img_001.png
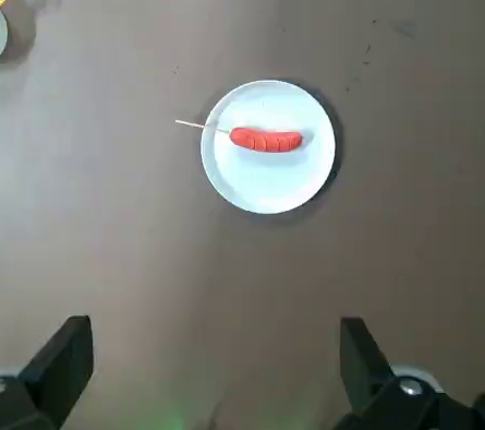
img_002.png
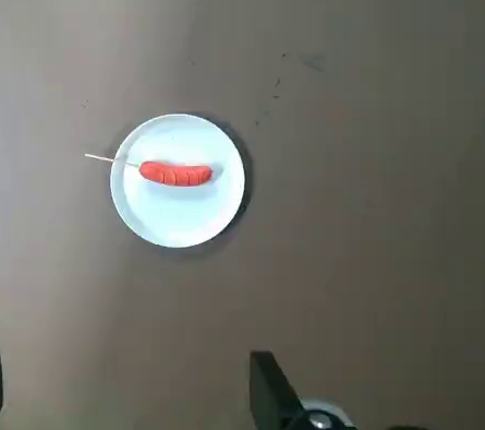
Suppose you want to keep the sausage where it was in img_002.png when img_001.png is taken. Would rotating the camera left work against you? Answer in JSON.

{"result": "yes"}

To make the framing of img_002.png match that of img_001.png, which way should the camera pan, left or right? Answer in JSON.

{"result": "left"}

